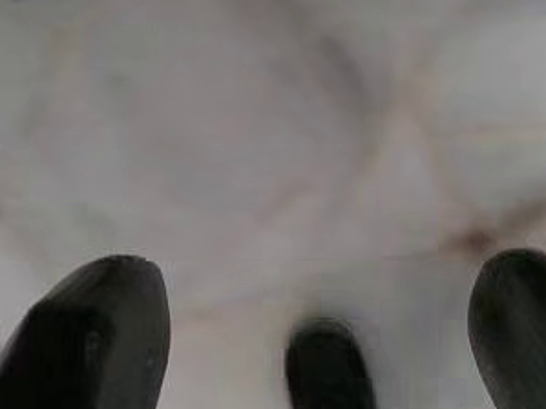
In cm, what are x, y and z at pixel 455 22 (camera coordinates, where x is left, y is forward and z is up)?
(-17.4, 71.3, 17.3)

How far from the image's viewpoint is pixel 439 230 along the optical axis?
0.672 metres

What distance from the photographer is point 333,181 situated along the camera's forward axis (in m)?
0.695

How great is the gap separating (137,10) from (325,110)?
0.243 metres

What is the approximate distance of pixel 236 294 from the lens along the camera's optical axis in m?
0.689

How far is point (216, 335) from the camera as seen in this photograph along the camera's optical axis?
68.5 cm

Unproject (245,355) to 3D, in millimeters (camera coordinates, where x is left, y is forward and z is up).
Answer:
(25, 680, -139)

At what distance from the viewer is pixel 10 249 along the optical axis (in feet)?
2.441

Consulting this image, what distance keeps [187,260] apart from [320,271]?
0.127m

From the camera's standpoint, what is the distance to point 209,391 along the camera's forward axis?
67.9 cm

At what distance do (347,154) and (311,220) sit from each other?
0.233 ft

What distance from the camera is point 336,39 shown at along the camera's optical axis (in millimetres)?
735

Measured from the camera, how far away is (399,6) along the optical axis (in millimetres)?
730

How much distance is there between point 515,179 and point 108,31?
0.445m

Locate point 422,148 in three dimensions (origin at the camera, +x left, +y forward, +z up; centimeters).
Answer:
(-13.8, 68.8, 5.1)

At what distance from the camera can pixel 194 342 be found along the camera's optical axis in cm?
68.8
